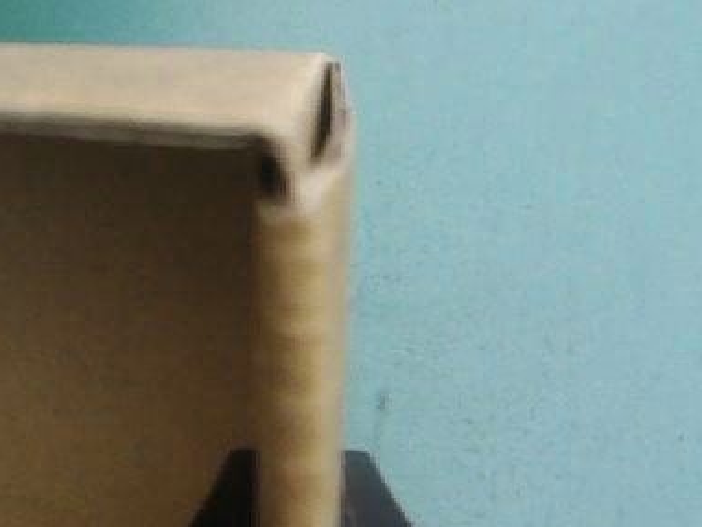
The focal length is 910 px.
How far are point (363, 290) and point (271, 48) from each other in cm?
13.6

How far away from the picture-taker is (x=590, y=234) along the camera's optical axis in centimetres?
44.4

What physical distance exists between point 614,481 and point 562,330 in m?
0.070

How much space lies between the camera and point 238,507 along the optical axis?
10.1cm

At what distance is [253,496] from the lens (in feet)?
0.340

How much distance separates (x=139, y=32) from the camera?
0.466 metres

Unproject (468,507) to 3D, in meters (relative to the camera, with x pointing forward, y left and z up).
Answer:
(0.402, -0.051, -0.107)

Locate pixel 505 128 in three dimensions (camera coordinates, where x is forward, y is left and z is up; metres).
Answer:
(0.460, -0.076, 0.067)

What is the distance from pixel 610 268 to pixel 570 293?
24mm

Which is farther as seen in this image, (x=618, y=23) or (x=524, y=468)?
(x=618, y=23)

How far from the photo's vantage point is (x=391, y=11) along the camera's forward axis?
477 millimetres

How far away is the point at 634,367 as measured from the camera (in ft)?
1.396

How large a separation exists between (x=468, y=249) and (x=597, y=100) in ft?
0.341

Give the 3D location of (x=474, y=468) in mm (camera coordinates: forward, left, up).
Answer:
(407, -54, -91)

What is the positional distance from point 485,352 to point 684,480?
0.329 feet

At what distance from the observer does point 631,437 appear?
0.415m

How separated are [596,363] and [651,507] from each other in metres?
0.066

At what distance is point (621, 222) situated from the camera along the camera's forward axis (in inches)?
17.61

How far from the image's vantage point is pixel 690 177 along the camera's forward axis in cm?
45.6

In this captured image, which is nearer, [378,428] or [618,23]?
[378,428]
